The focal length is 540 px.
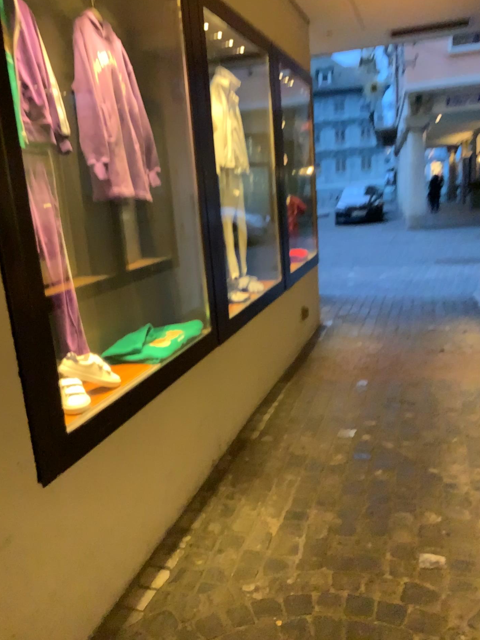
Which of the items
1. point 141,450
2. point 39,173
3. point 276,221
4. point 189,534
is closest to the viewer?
point 39,173

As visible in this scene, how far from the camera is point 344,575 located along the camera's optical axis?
5.96ft

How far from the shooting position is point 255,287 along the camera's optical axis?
3594 mm

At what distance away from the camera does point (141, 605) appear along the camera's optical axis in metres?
1.78

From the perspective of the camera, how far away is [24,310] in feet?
4.39

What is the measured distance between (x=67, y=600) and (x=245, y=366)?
175 centimetres

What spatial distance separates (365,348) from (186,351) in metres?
2.40

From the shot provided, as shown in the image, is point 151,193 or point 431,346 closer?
point 151,193

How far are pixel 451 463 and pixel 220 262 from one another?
1.43 m

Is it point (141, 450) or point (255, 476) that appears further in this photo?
point (255, 476)

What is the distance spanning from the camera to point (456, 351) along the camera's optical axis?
13.2 ft

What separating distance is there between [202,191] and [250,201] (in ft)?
4.25

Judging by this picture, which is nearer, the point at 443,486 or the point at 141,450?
the point at 141,450

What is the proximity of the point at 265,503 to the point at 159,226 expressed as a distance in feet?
4.32

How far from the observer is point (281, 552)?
1.97m

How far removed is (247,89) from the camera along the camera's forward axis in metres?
3.33

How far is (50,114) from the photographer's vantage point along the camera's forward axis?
1754 millimetres

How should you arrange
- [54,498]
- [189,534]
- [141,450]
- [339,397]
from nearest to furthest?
[54,498], [141,450], [189,534], [339,397]

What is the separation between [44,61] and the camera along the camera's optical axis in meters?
1.73

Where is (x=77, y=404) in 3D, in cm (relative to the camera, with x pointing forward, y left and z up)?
(166, 50, -26)

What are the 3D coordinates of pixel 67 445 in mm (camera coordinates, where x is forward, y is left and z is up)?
(1515, 483, -351)

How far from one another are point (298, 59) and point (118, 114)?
2.69m

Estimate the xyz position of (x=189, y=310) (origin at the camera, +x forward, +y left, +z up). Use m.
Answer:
(2.61, 0.24, 0.05)
